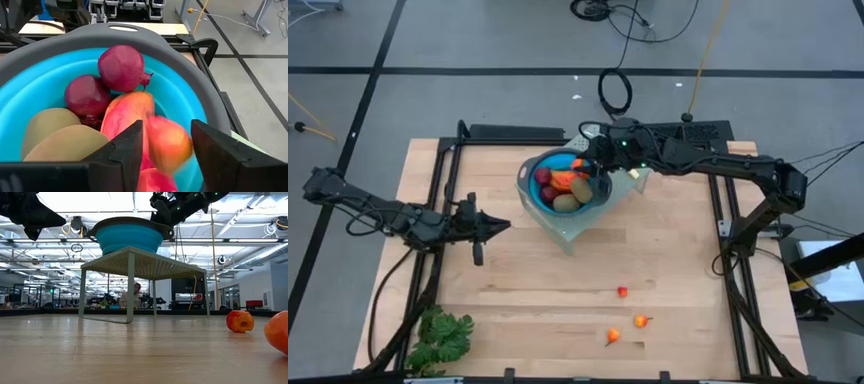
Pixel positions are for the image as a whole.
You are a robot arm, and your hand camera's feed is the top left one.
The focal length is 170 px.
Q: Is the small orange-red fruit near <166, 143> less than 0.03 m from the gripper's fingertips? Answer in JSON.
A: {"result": true}
